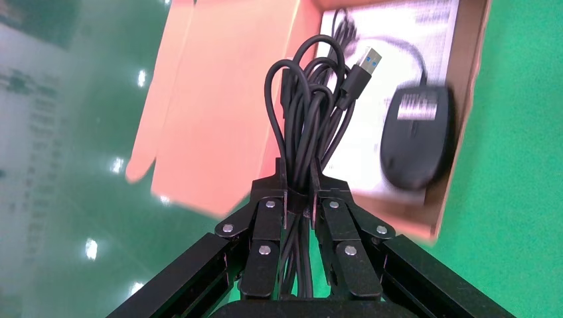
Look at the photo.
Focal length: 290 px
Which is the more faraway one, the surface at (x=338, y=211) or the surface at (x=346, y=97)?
the surface at (x=346, y=97)
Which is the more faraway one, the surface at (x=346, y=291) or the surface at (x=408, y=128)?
the surface at (x=408, y=128)
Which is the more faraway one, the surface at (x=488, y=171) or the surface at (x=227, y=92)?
the surface at (x=227, y=92)
